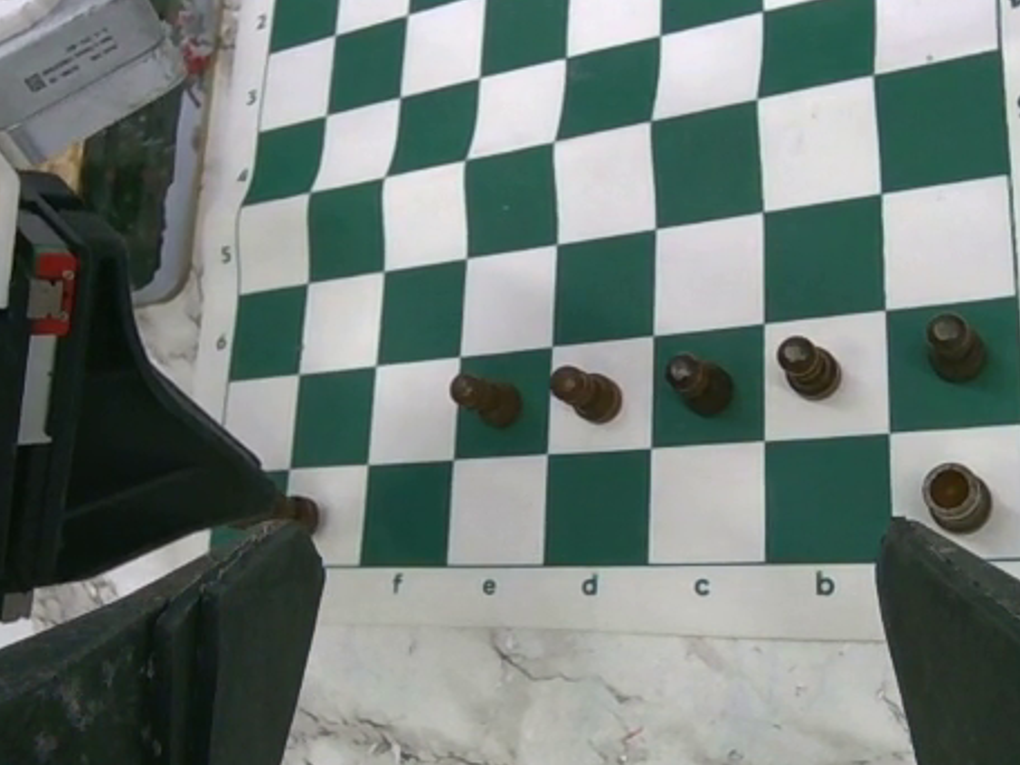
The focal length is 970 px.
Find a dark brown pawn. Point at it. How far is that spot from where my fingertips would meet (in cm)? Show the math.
Where the fingertips would meet: at (592, 543), depth ≈ 14.9 cm
Dark brown pawn: at (584, 390), depth ≈ 30.5 cm
Forward = object depth - fingertip depth = 30.5 - 14.9 = 15.6 cm
Right of the fingertips ≈ -0.8 cm
Down from the fingertips ≈ -2.8 cm
Distance = √(forward² + right² + down²) = √(15.6² + (-0.8)² + (-2.8)²) = 15.9 cm
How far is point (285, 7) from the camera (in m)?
0.42
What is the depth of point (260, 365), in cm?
38.5
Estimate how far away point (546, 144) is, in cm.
34.9
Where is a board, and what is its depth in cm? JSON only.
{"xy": [645, 117], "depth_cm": 33.4}
